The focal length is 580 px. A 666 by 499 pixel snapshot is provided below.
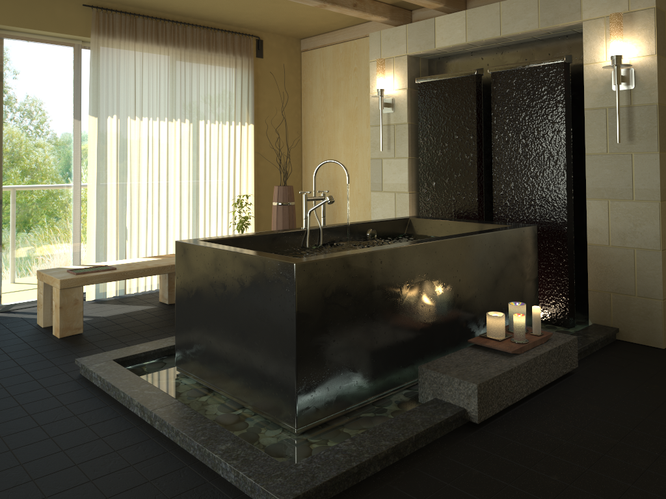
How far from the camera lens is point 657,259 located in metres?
3.63

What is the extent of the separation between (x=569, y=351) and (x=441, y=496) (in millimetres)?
1454

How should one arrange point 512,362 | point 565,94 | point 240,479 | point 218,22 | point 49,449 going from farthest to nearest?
point 218,22, point 565,94, point 512,362, point 49,449, point 240,479

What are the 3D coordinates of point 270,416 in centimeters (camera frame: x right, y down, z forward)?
(-29, 81, 268)

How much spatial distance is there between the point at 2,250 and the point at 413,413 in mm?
3781

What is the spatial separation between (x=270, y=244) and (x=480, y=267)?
4.23 ft

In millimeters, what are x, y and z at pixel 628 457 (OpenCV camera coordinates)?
(1215, 890, 2371)

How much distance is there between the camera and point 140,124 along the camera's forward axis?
5.16 metres

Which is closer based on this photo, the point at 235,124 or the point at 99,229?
the point at 99,229

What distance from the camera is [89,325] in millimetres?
4333

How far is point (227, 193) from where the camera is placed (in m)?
5.88

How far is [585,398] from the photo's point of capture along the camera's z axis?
2.94 meters

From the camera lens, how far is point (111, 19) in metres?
4.92

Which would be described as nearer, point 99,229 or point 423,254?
point 423,254

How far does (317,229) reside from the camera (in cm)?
384

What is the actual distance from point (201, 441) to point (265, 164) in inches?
165

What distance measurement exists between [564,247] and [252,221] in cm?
323

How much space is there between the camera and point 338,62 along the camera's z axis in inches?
235

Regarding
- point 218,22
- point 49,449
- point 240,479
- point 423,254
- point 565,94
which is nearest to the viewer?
point 240,479

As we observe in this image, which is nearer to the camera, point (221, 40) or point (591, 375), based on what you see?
point (591, 375)

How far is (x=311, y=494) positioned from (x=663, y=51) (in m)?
3.36

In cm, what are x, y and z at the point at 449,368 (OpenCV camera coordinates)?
(57, 62, 281)

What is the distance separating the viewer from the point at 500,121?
4327 millimetres
